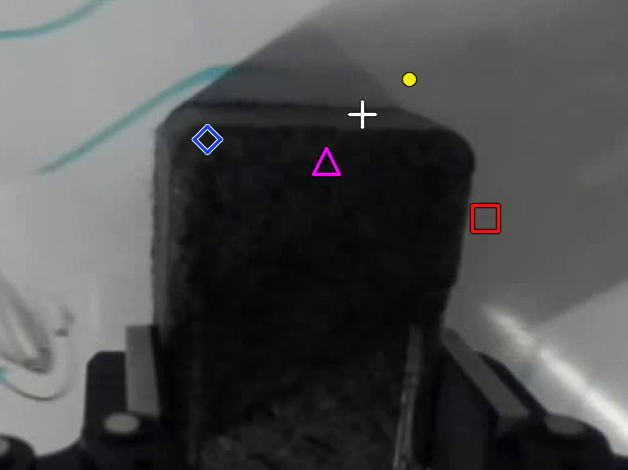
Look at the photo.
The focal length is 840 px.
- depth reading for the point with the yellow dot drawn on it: 0.17 m
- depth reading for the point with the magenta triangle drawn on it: 0.14 m
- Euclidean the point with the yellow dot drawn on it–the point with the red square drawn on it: 0.03 m
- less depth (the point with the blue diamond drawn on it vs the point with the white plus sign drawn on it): the point with the blue diamond drawn on it
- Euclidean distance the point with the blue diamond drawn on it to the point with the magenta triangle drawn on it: 0.02 m
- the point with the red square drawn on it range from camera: 0.18 m
